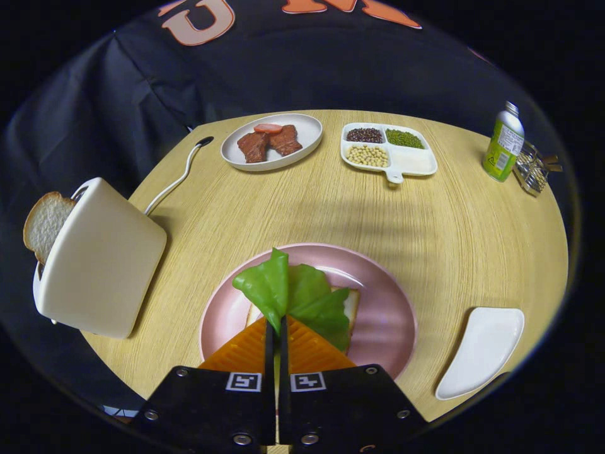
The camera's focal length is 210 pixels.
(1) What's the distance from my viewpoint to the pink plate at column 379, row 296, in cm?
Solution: Close to 18 cm.
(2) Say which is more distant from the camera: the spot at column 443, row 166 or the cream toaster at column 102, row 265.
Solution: The spot at column 443, row 166 sits farther back.
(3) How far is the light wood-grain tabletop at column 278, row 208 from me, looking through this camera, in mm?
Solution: 288 mm, roughly.
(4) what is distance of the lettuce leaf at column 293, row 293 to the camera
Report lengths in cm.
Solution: About 15 cm.
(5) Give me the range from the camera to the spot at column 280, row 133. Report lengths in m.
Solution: 0.38 m, roughly.
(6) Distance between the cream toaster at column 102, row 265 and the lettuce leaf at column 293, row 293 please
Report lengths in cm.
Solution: Best guess: 23 cm.
